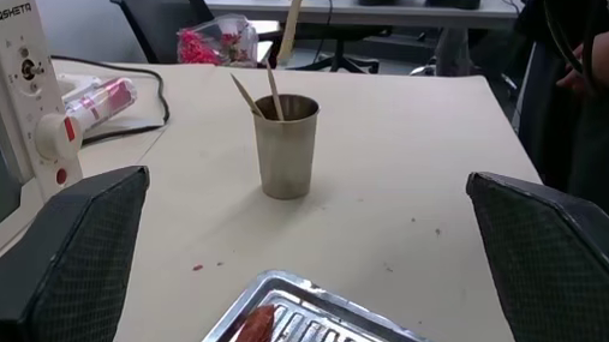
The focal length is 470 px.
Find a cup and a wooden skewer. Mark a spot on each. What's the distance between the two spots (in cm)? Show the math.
Cup: at (285, 142), depth ≈ 41.4 cm
Wooden skewer: at (280, 113), depth ≈ 43.9 cm
Gap in the image plane ≈ 2.8 cm
Depth gap = 43.9 - 41.4 = 2.5 cm
Straight-line distance = sqrt(gap in the image plane^2 + depth gap^2) = sqrt(2.8^2 + 2.5^2) = 3.8 cm
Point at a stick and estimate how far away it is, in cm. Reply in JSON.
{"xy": [256, 109], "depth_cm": 42.2}
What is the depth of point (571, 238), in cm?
6.9
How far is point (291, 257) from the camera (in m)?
0.370
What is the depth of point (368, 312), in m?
0.310
